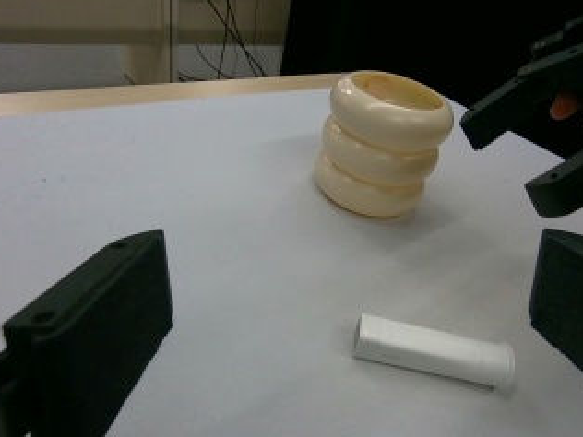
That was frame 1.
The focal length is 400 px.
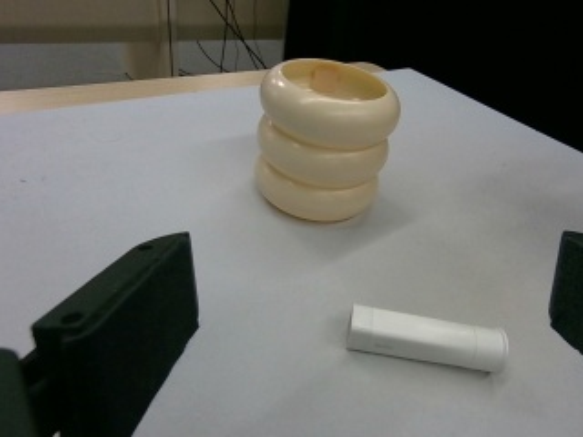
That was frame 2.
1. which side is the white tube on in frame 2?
right
